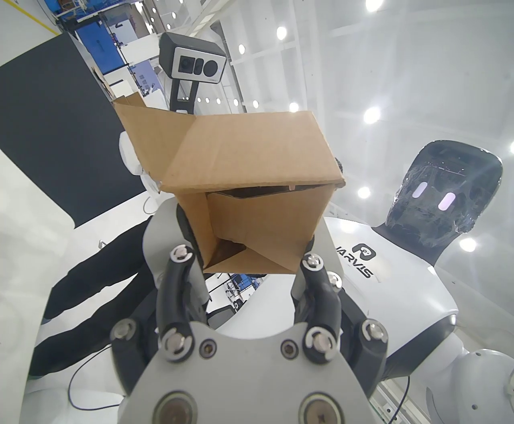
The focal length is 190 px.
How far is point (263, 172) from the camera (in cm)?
8.2
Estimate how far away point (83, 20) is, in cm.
367.1
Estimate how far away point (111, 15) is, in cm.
399.1
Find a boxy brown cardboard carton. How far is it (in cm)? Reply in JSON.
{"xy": [254, 181], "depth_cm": 7.8}
